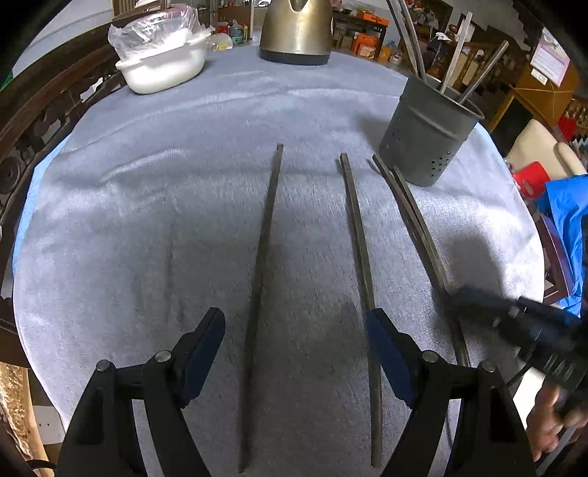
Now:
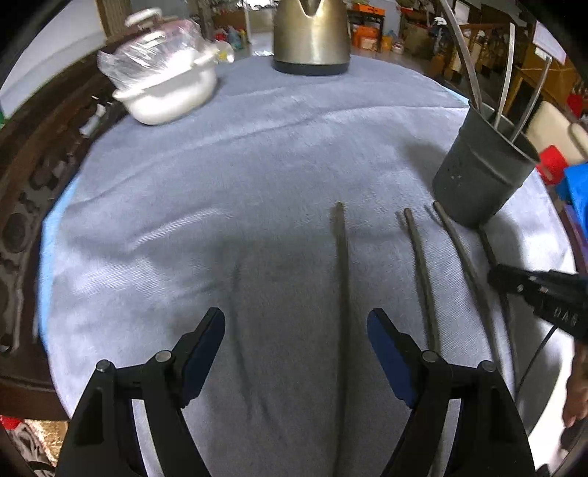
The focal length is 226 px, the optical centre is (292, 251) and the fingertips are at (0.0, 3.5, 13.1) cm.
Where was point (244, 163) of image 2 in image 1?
[211, 121]
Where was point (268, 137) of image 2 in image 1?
[237, 104]
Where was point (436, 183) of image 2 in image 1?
[382, 147]
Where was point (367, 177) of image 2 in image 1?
[316, 135]
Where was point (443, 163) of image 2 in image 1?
[388, 127]
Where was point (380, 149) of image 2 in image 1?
[334, 118]
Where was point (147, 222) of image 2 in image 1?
[122, 161]
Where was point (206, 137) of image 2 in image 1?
[185, 102]
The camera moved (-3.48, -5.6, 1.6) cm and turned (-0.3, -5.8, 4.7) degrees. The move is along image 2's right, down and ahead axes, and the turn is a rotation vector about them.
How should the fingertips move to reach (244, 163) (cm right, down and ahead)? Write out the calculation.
Same point in image 1: (211, 121)
Lens distortion: too large to triangulate
Depth ≈ 20.5 cm
Right of the camera ≈ -4.8 cm
Down from the camera ≈ -8.6 cm
From the fingertips = (right, down, depth) - fingertips = (-4.8, -8.6, 20.5) - (0.0, 3.5, 13.1) = (-4.8, -12.1, 7.4) cm
Between the fingers? no
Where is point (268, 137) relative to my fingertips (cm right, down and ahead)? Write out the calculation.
Same point in image 1: (237, 104)
Lens distortion: too large to triangulate
Depth ≈ 22.3 cm
Right of the camera ≈ -2.6 cm
Down from the camera ≈ -12.5 cm
From the fingertips = (right, down, depth) - fingertips = (-2.6, -12.5, 22.3) - (0.0, 3.5, 13.1) = (-2.6, -16.0, 9.2) cm
Between the fingers? no
